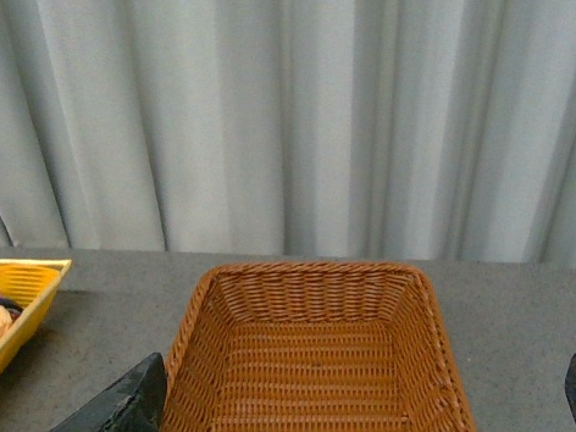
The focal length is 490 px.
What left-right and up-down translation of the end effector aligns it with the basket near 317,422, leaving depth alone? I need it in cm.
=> left 0.8 / down 26.7
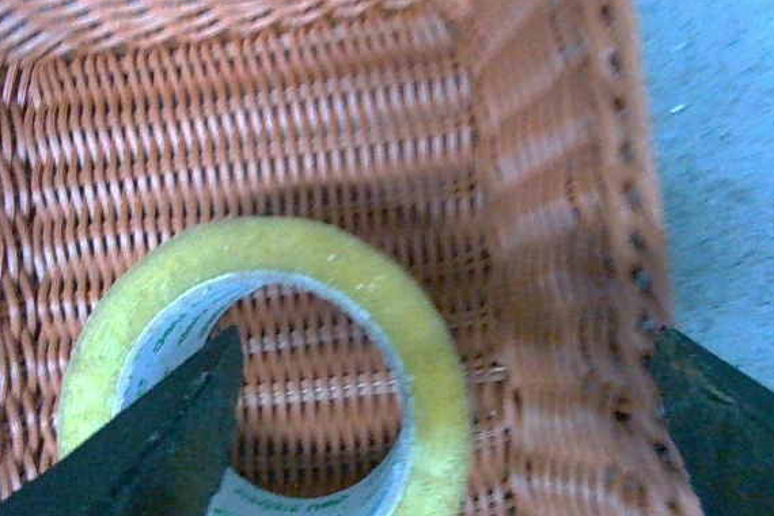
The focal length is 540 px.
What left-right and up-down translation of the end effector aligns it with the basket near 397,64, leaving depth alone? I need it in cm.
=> left 0.7 / up 2.0
